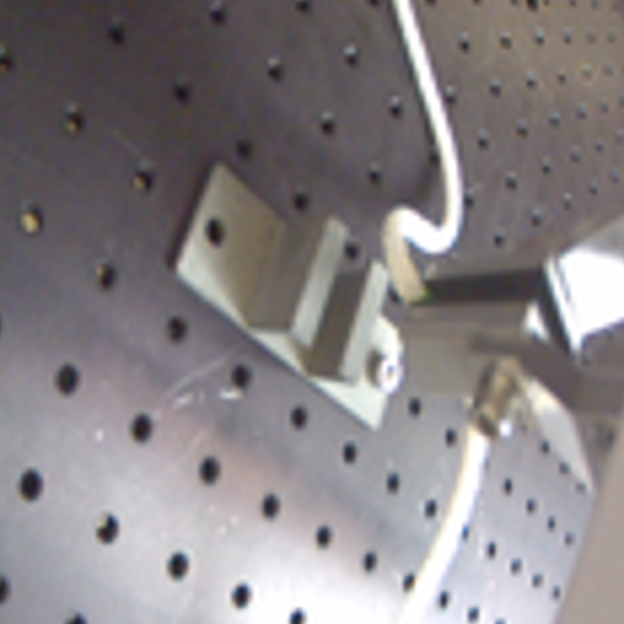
**Question:** If I'm looking through this camera, how far away is pixel <298, 427>, in cm? Return JSON.
**Answer:** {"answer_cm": 19.2}

**Question:** For the log: distance between pixel <88, 540> and pixel <470, 239>, in cm? Return JSON.
**Answer:** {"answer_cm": 17.7}

**Question:** Tell me whether pixel <470, 239> is closer to the camera than pixel <88, 540>. Return JSON.
**Answer:** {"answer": false}

**Question:** What's the depth of pixel <373, 282> in this frame, in cm? Return JSON.
**Answer:** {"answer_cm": 17.1}

